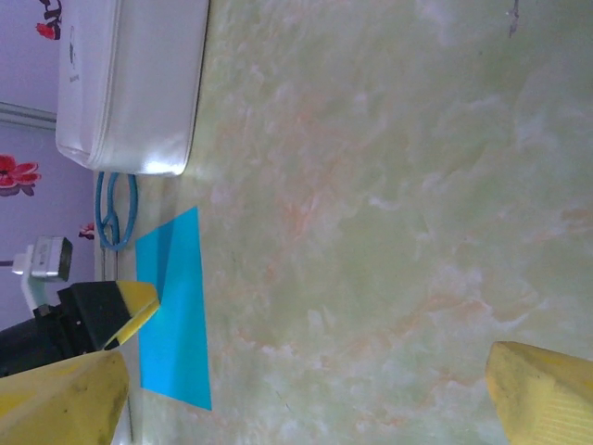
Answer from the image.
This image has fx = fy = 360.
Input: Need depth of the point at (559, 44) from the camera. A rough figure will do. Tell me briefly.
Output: The point at (559, 44) sits 0.14 m from the camera.
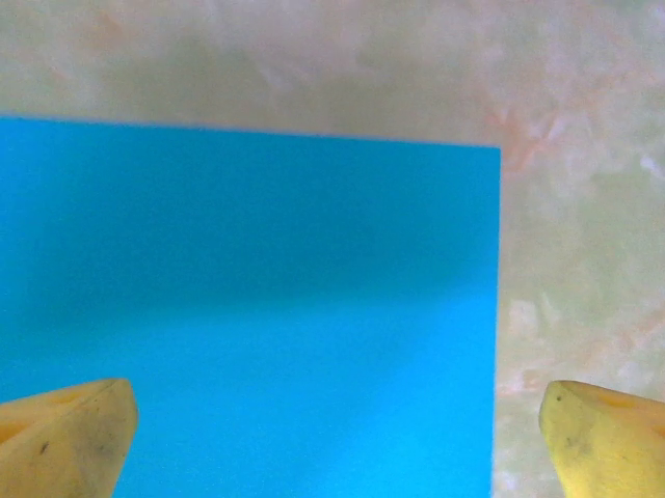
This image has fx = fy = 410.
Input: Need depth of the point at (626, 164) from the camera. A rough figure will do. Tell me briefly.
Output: The point at (626, 164) sits 0.17 m from the camera.
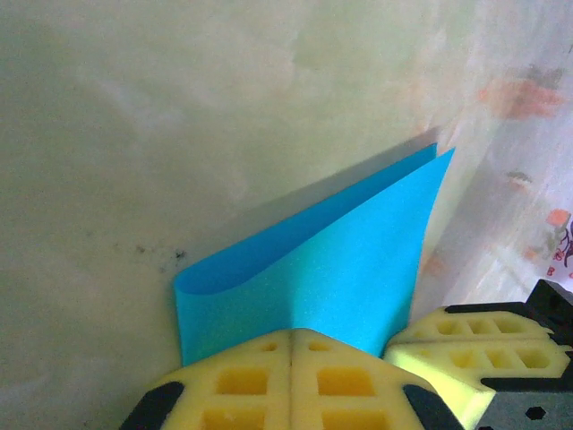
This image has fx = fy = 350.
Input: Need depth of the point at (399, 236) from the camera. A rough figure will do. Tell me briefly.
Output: The point at (399, 236) sits 0.12 m from the camera.
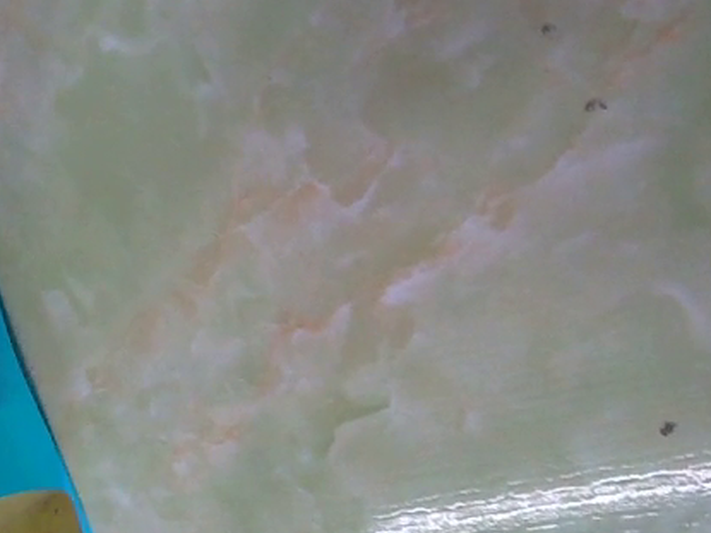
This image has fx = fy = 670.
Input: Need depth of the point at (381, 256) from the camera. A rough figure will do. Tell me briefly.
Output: The point at (381, 256) sits 0.17 m from the camera.
